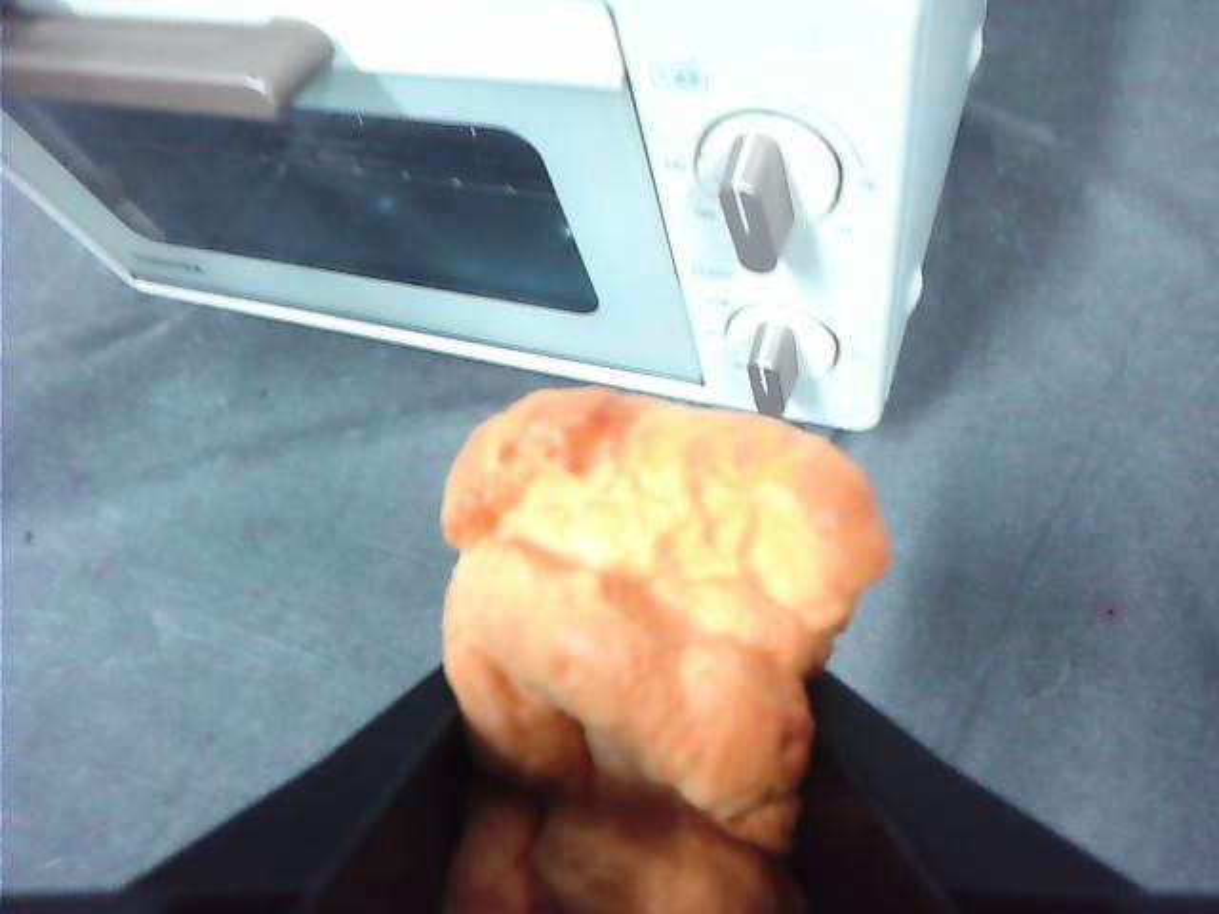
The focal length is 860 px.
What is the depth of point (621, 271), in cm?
28.1
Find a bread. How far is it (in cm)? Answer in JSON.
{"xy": [658, 574], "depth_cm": 9.0}
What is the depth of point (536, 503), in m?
0.09
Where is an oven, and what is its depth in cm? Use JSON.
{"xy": [574, 250], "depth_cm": 28.2}
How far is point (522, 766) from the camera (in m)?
0.09
